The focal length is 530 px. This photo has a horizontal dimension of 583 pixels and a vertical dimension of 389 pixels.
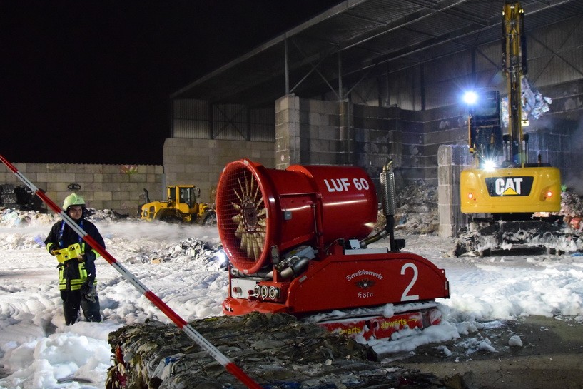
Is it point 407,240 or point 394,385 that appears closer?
point 394,385

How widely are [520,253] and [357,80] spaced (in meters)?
16.2

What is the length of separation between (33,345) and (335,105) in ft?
46.9

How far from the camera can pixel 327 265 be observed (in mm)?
4867

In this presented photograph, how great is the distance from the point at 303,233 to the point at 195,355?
2485 millimetres

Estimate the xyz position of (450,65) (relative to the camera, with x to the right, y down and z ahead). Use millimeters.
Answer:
(6679, -5418, 22313)

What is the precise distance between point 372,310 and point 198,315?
2.34 meters

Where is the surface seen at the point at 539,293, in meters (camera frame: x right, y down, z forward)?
(3.20, 1.28, 6.76)

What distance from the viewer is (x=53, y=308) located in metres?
6.81

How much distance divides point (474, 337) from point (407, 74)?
2035 cm

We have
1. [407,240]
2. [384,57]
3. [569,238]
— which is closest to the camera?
[569,238]

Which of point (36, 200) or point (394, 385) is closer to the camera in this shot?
point (394, 385)

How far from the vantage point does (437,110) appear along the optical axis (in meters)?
21.1

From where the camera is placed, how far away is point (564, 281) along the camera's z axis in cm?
744

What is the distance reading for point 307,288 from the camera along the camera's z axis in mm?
4748

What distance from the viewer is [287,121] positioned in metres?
16.6

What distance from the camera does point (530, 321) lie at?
5785mm

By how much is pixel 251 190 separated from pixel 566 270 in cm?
605

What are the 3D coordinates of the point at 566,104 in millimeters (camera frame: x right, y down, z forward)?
(9807, -3210, 18827)

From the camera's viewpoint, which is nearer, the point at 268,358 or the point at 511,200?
the point at 268,358

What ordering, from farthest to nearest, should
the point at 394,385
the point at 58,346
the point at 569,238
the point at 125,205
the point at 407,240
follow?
the point at 125,205 → the point at 407,240 → the point at 569,238 → the point at 58,346 → the point at 394,385

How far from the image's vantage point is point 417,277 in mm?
5389

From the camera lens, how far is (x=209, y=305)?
22.2 feet
